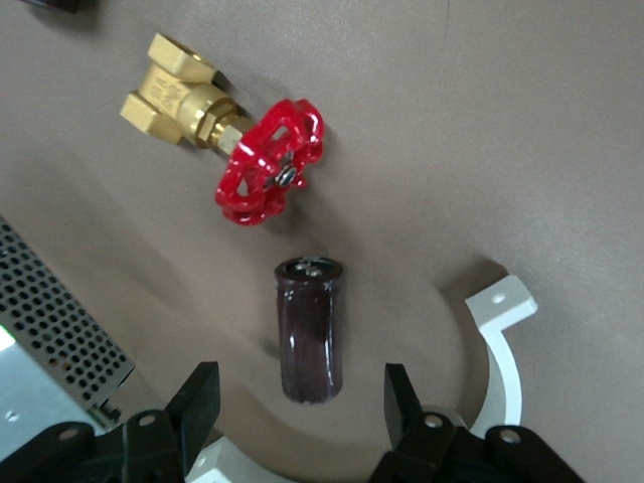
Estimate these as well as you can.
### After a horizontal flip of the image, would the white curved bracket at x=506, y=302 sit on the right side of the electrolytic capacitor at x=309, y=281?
No.

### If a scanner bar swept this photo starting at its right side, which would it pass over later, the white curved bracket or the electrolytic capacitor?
The electrolytic capacitor.

